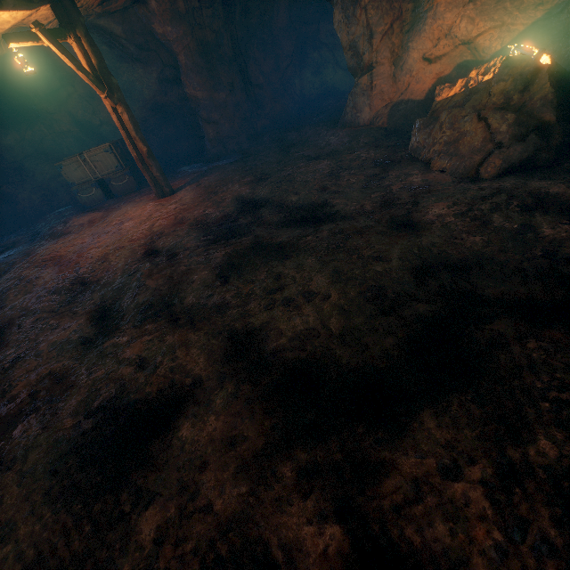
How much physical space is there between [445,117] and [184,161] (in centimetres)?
1130

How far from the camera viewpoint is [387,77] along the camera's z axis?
7.76 meters

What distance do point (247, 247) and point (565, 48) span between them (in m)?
7.14

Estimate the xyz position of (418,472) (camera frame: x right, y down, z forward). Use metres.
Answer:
(0.79, 1.11, 1.69)

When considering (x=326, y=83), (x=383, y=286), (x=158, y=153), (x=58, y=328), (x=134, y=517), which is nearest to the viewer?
(x=134, y=517)

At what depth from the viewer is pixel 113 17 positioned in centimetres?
962

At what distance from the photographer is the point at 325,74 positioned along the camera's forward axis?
635 inches

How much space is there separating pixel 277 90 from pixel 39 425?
52.4ft

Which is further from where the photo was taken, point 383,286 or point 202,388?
point 383,286

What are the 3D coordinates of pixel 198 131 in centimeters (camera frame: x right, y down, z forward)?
(-391, -692, 1283)

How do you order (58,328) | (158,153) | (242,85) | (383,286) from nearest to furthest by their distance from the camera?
(383,286), (58,328), (242,85), (158,153)

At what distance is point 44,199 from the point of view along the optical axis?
40.8 feet

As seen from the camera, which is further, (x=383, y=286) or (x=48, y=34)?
(x=48, y=34)

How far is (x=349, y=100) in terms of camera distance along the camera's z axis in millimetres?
8680

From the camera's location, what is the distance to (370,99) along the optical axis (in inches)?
319

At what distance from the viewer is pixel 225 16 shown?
10.4 meters

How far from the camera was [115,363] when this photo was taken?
3381 millimetres

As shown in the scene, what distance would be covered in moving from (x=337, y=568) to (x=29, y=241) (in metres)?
12.4

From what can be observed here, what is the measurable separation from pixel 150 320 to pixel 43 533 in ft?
7.34

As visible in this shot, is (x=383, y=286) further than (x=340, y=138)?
No

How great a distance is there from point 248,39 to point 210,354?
1406 cm

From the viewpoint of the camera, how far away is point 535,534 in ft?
4.39

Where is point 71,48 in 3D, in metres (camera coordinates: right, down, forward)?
(-7.91, -8.77, 10.57)
